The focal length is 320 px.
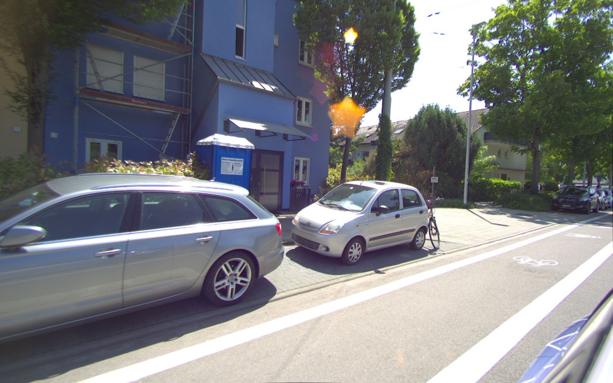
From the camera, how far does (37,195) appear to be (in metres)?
3.15

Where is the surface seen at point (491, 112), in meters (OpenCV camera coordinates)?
(13.66, -5.23, 22.86)

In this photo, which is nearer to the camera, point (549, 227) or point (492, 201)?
point (549, 227)

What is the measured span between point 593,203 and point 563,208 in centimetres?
249

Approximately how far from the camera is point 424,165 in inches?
859

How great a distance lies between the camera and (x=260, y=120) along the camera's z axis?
1017cm

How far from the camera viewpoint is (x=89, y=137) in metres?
9.69

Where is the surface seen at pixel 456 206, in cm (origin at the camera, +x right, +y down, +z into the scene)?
(886, 105, 1818)

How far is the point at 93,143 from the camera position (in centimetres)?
996

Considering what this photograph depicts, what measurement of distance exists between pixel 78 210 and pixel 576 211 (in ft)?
83.7

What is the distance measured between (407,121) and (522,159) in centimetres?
2503

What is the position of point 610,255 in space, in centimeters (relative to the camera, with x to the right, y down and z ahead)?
(705, 149, 725)

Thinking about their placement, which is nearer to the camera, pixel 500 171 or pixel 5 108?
pixel 5 108

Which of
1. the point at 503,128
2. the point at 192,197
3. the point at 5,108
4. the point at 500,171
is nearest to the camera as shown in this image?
the point at 192,197

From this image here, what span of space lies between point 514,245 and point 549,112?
18.3 m

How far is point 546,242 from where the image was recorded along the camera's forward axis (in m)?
9.00

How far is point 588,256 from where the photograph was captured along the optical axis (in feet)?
23.3

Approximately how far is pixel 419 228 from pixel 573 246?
446cm

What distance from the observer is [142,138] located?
9.55 metres

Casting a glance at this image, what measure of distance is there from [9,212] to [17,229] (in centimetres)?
39

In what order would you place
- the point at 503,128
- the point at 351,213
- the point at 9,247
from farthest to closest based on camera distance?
the point at 503,128 → the point at 351,213 → the point at 9,247

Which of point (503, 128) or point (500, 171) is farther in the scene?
point (500, 171)

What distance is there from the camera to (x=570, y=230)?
11.3 metres
